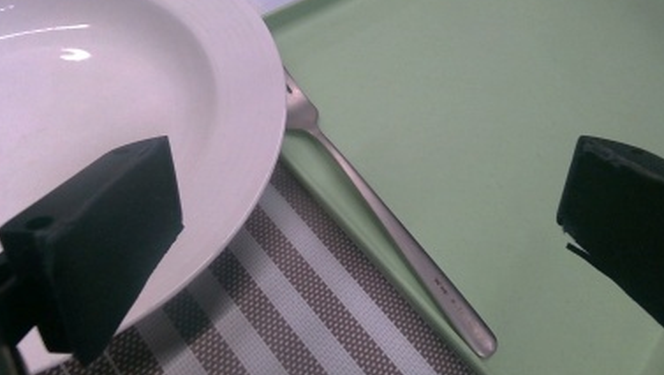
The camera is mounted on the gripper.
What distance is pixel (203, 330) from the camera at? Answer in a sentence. The distance between the lens and pixel (203, 330) is 6.0 inches.
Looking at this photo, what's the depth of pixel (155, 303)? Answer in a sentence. From where the picture was taken, pixel (155, 303) is about 4.8 inches away.
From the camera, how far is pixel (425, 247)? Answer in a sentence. Seen from the camera, pixel (425, 247) lies at a depth of 7.1 inches.
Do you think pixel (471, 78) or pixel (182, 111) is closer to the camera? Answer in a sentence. Between pixel (471, 78) and pixel (182, 111), the one closer to the camera is pixel (182, 111).
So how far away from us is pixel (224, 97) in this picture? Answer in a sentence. Pixel (224, 97) lies at roughly 6.7 inches from the camera.
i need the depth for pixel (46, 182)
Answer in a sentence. From where the picture was taken, pixel (46, 182) is about 6.5 inches away.
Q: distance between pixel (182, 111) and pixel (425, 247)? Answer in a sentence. In the real scene, pixel (182, 111) and pixel (425, 247) are separated by 5.3 inches, point to point.
